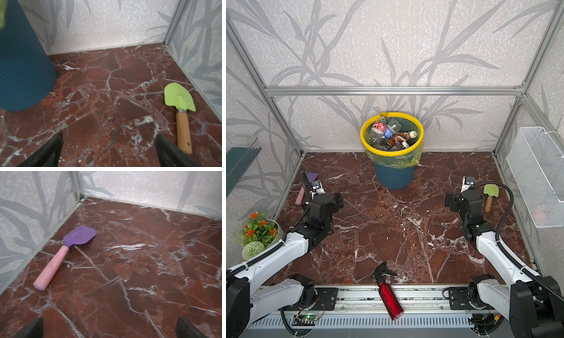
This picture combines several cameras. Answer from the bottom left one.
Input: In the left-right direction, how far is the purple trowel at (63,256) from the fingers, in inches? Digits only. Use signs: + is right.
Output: -4.0
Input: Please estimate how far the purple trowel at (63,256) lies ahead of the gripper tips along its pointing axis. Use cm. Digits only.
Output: 21.0
